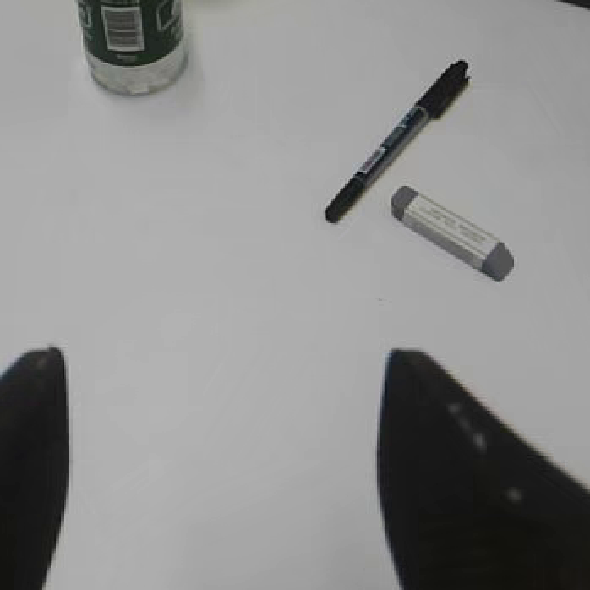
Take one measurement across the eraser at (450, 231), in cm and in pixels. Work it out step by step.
True size ≈ 6.6 cm
Opposite edges: (392, 197), (511, 268)
Size in the image = √((511 - 392)² + (268 - 197)²) = 139 px
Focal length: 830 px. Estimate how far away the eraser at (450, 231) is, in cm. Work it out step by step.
Depth = focal length · true size / size in the image = 830 · 6.6 / 139 = 39.4 cm
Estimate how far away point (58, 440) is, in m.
0.113
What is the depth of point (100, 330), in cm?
39.2
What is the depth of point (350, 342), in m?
0.385
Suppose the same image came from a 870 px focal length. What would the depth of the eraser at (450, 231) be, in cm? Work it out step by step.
Depth = focal length · true size / size in the image = 870 · 6.6 / 139 = 41.3 cm
